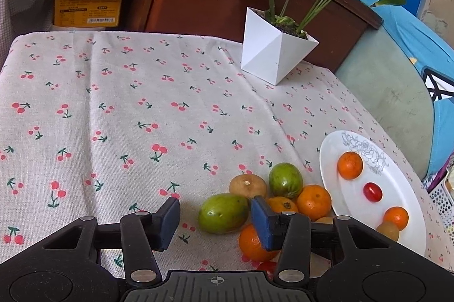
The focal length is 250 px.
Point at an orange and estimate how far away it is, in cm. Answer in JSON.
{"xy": [314, 201], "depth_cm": 19.9}
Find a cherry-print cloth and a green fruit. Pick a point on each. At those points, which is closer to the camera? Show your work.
Cherry-print cloth: at (103, 125), depth ≈ 19.1 cm
Green fruit: at (224, 212), depth ≈ 15.9 cm
Depths: 15.9 < 19.1
Closer: green fruit
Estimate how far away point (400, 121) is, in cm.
42.4
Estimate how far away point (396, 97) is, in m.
0.428
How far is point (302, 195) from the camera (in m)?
0.206
